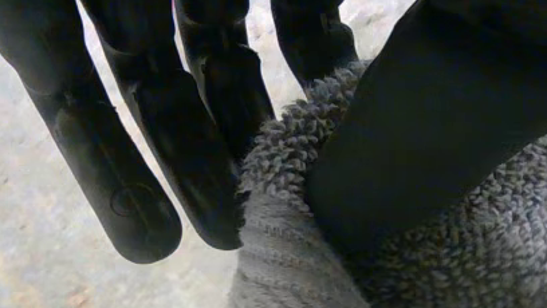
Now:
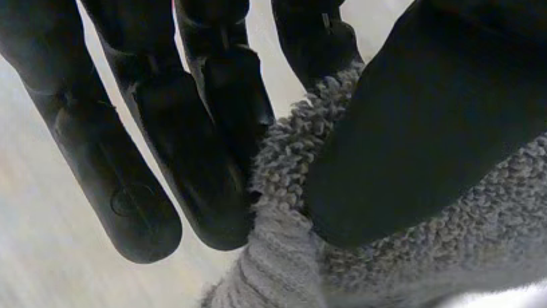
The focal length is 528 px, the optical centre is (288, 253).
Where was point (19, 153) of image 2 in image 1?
out of view
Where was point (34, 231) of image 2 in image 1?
out of view
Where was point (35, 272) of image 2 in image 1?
out of view
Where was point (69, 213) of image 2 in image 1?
out of view
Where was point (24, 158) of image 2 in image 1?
out of view
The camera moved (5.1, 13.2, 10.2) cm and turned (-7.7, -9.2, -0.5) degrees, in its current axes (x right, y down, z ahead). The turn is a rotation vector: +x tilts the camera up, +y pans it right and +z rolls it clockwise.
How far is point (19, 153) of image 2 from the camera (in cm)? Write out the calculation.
Match in image 1: out of view, so can't triangulate
Depth by eye ≈ 58.5 cm
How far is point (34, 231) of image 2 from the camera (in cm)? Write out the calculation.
Match in image 1: out of view, so can't triangulate
Depth by eye ≈ 58.9 cm
